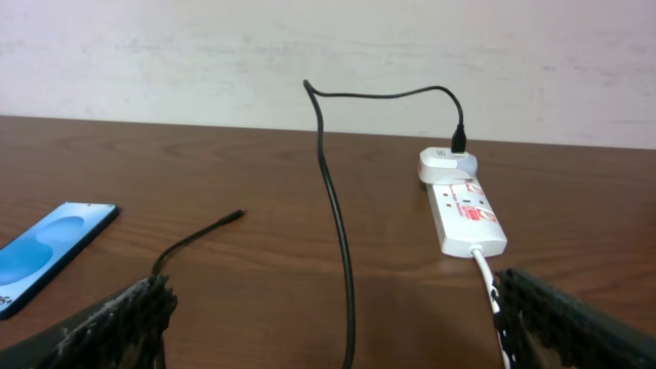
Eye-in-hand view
Going 400 millimeters along the direction the fingers point: short of the phone still? Format: JSON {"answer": false}
Looking down from my wrist, is the phone off to my left? Format: JSON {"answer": true}
